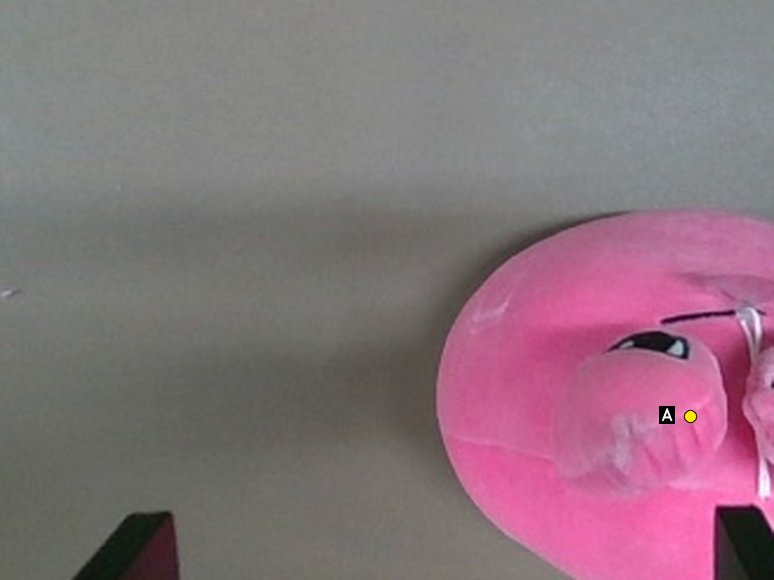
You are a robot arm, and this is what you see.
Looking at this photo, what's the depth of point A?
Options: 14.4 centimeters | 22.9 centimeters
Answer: 22.9 centimeters
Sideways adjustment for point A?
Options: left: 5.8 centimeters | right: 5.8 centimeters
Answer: right: 5.8 centimeters
